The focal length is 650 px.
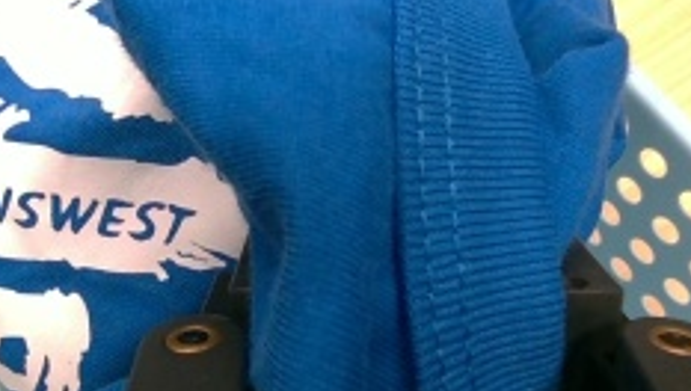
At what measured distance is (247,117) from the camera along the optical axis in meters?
0.07

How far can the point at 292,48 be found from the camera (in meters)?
0.07

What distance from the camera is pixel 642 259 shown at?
0.20 metres

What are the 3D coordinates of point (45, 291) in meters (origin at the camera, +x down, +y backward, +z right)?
(0.015, -0.098, -0.046)

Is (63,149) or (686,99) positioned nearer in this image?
(63,149)

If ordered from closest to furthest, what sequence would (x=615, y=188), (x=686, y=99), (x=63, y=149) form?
(x=63, y=149) → (x=615, y=188) → (x=686, y=99)

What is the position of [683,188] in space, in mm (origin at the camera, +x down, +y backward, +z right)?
(-2, -168, 89)

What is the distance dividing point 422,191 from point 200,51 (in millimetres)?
28

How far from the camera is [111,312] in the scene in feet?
0.32

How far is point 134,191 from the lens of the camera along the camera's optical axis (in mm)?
98

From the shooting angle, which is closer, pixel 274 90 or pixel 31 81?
pixel 274 90

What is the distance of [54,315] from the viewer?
0.10m

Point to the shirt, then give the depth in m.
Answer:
(369,149), 0.068 m

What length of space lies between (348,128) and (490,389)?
0.03 meters

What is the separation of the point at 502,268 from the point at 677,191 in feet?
0.41

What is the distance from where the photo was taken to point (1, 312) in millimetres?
99

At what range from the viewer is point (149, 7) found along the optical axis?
71 millimetres

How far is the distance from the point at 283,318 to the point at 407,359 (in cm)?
1.4
